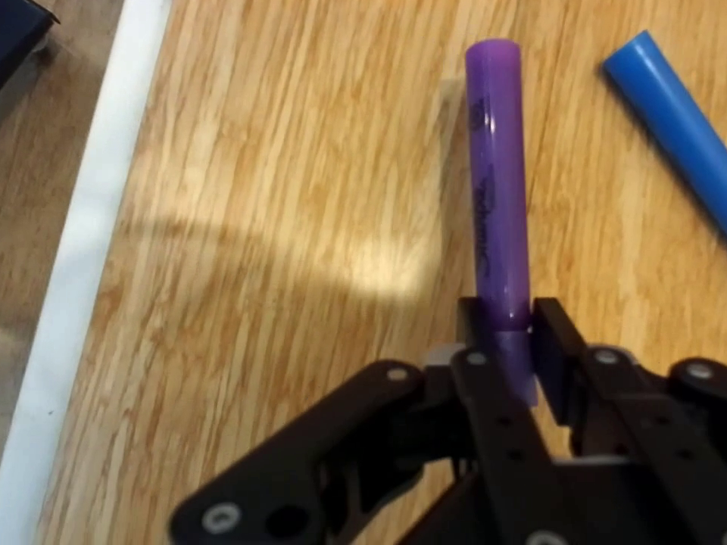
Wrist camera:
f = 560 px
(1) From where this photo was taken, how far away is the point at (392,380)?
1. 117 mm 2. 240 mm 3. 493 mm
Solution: 1. 117 mm
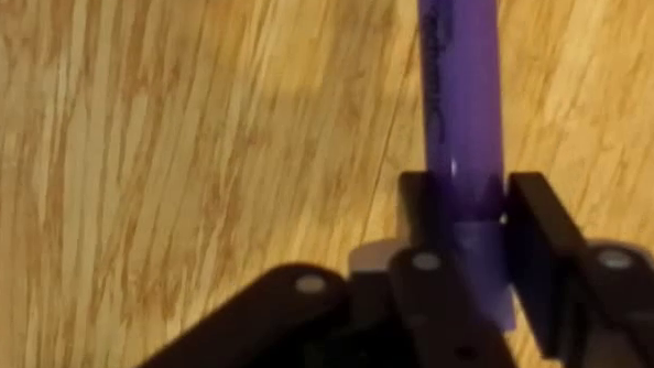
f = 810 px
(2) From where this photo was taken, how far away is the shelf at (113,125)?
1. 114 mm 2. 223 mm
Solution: 2. 223 mm
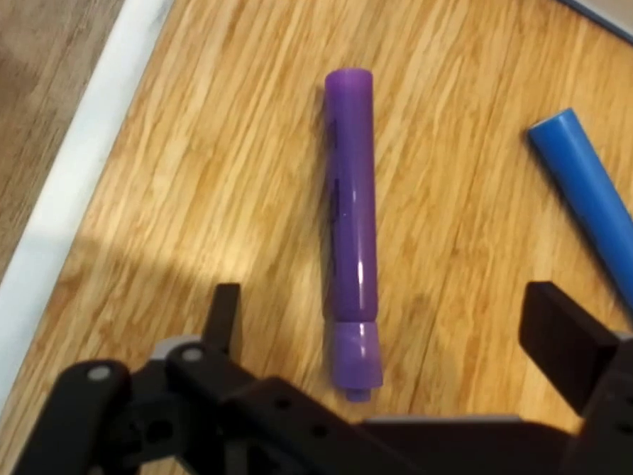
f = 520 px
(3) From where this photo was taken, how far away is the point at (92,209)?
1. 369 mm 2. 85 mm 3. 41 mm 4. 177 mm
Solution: 4. 177 mm
